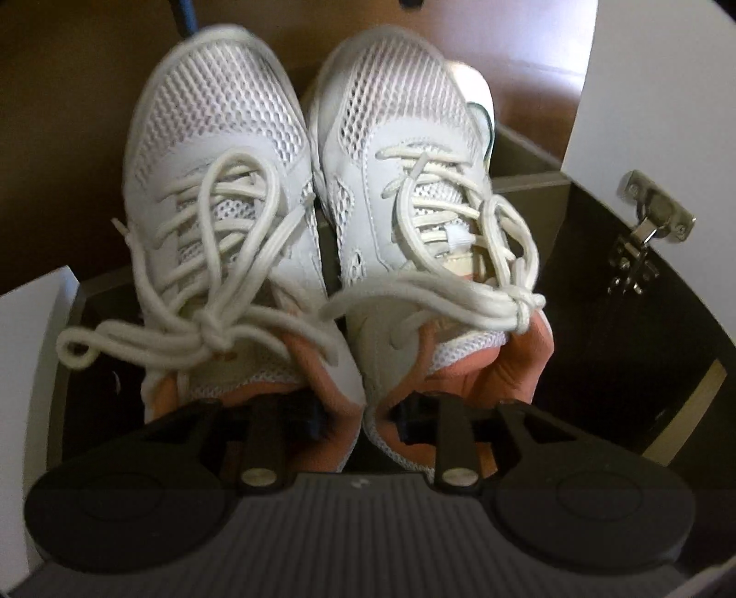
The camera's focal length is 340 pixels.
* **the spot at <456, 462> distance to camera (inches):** 2.5
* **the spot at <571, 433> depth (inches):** 2.6
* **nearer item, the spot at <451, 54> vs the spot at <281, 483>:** spot at <281, 483>
